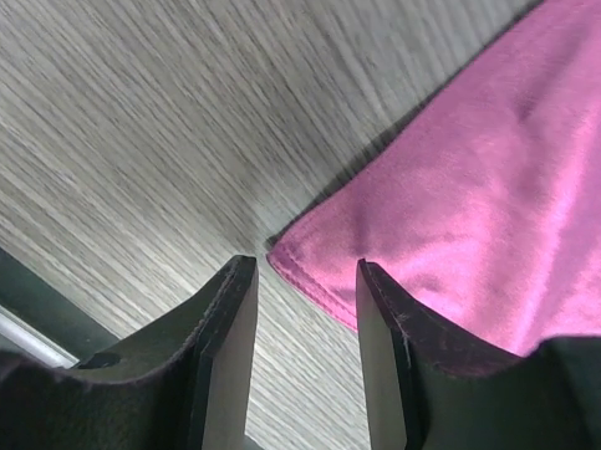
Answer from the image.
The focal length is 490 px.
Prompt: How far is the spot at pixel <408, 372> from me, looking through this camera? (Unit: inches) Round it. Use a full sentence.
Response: From where the picture was taken, the spot at pixel <408, 372> is about 3 inches away.

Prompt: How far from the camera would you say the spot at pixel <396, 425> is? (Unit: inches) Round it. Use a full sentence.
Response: The spot at pixel <396, 425> is at a depth of 3 inches.

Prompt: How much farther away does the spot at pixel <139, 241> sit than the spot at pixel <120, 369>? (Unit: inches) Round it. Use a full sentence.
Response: The camera's distance to the spot at pixel <139, 241> is greater than its distance to the spot at pixel <120, 369> by 3 inches.

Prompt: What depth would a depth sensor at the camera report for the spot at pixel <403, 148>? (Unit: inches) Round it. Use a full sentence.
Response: The camera is separated from the spot at pixel <403, 148> by 6 inches.

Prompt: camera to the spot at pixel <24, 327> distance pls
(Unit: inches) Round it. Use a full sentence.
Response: The spot at pixel <24, 327> appears at a camera distance of 7 inches.

